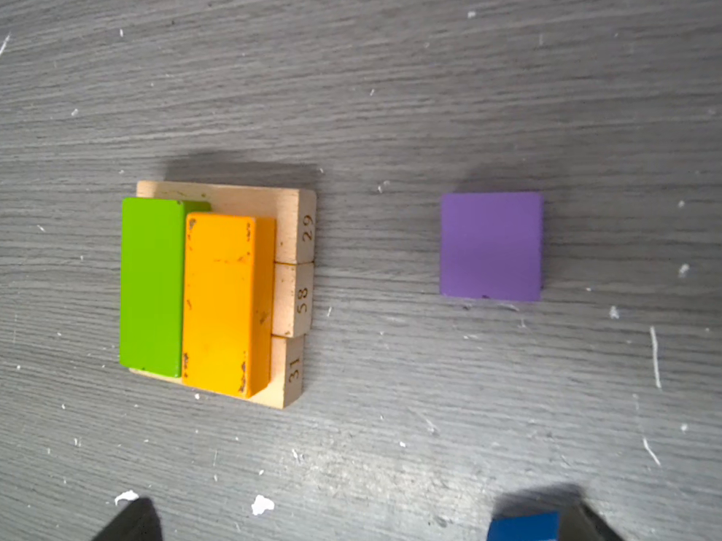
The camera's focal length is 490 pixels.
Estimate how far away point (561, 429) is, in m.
0.155
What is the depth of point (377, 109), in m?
0.173
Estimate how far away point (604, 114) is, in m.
0.146
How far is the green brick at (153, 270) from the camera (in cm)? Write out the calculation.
True size ≈ 6.0 cm
Edges: (137, 368), (166, 200)
Size in the image = √((166 − 137)² + (368 − 200)²) = 170 px
Depth = focal length × true size ÷ size in the image = 490 × 6.0 ÷ 170 = 17.3 cm
